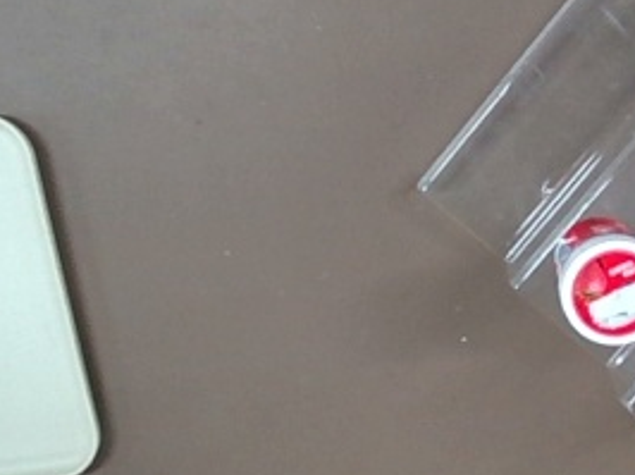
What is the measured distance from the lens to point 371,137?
1.972 ft

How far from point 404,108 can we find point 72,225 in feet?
0.748

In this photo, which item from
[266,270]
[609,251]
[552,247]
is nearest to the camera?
[609,251]

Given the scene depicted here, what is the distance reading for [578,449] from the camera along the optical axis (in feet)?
2.015

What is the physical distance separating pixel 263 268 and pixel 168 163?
0.294 feet

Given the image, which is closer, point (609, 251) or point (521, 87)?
point (609, 251)

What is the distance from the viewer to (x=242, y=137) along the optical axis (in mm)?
617

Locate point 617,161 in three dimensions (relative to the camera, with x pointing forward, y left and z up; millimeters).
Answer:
(573, -186, 48)

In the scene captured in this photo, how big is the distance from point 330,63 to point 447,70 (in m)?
0.073

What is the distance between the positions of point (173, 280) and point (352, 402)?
0.464 feet

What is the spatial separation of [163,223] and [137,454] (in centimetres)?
16.1

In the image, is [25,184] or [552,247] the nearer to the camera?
[552,247]

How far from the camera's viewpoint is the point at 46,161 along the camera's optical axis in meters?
0.645

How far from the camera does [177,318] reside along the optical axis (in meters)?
0.648

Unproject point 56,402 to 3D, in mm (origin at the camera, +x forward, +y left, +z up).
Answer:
(674, 170, -109)

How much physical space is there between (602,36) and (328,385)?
0.287 metres

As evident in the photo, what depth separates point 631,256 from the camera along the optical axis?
0.397 metres

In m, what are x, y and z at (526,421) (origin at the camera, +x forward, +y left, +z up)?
(0.616, -0.137, -0.122)

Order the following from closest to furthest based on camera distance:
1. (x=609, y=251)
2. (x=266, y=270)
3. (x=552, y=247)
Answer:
(x=609, y=251), (x=552, y=247), (x=266, y=270)

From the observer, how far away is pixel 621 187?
576mm

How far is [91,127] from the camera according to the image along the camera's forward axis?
2.086 ft

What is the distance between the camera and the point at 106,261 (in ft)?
2.136

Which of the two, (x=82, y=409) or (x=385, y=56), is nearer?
(x=385, y=56)
